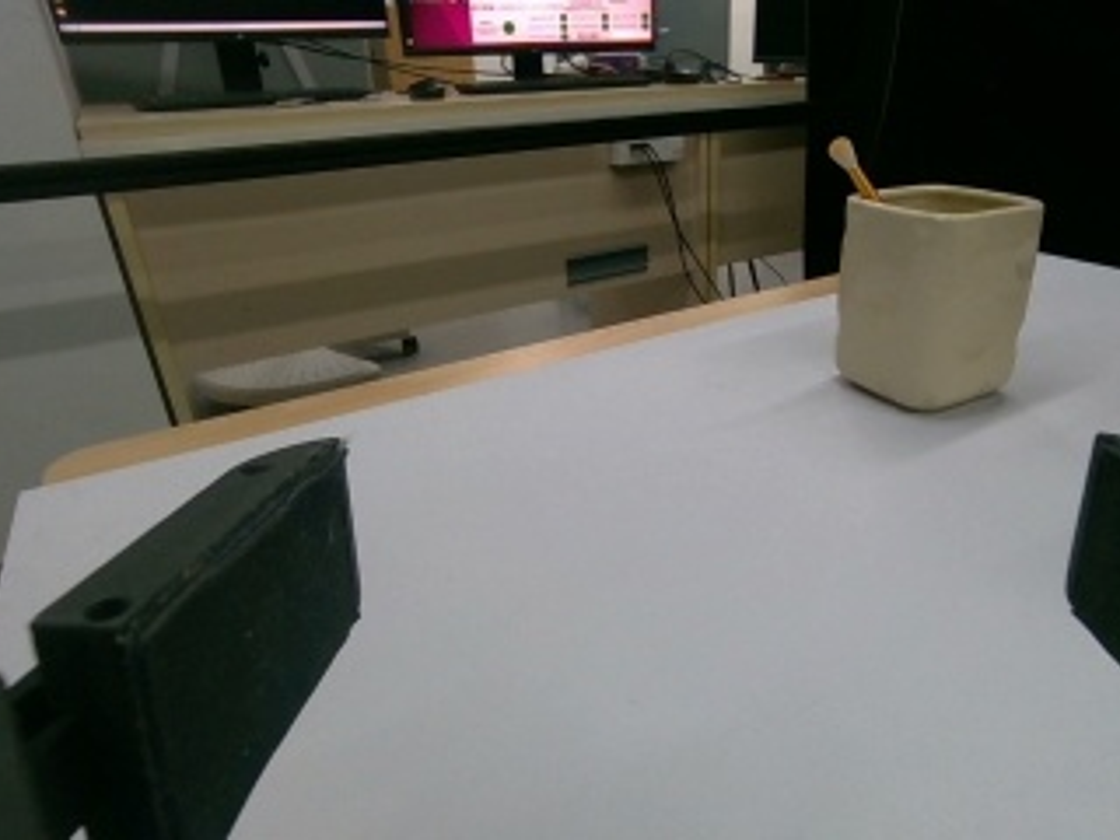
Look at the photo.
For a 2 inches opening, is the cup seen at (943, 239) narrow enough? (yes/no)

No

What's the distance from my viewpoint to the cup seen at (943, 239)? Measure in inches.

15 inches

